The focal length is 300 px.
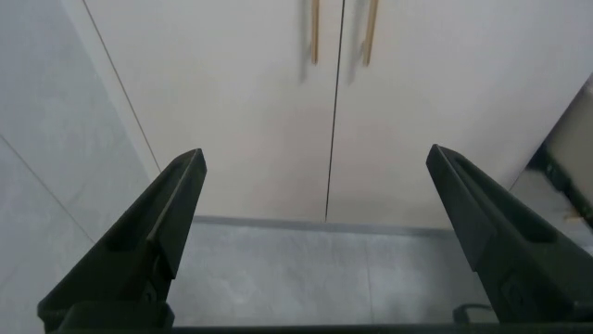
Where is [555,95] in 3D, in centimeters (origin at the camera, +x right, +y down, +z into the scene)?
(42.8, -12.8, 47.1)

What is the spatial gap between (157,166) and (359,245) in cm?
56.9

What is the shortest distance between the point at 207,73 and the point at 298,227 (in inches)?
20.57

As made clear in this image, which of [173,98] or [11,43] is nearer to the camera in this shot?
[11,43]

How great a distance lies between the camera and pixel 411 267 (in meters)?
0.792

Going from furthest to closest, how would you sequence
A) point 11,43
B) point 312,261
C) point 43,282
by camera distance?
point 312,261 > point 43,282 > point 11,43

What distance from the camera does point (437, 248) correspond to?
0.826 metres

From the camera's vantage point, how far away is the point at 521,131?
1.721ft

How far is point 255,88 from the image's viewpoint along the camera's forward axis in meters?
0.522

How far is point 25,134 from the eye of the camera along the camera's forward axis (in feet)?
1.338

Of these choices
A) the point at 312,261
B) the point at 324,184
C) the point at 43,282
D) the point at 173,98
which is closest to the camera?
the point at 43,282

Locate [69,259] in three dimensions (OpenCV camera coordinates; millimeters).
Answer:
(-371, 142, 492)

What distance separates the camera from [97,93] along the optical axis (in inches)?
20.95

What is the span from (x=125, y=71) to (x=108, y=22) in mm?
83

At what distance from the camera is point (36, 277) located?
17.19 inches

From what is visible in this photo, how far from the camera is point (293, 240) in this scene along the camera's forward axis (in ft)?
2.819

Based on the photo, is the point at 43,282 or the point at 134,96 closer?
the point at 43,282

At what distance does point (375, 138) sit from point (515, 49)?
0.252 meters

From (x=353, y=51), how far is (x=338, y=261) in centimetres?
55.7

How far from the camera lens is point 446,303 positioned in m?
0.726

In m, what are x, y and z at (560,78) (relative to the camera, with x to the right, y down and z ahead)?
(0.417, -0.149, 0.451)

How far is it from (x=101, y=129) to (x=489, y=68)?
0.671 m

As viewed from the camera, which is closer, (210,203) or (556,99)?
(556,99)
